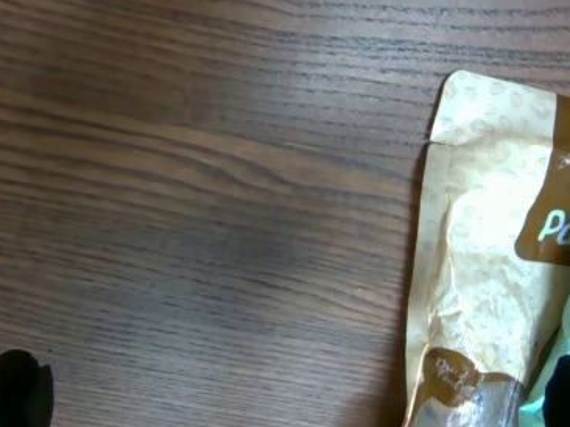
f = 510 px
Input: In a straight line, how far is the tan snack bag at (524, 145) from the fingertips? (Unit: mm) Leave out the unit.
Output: 140
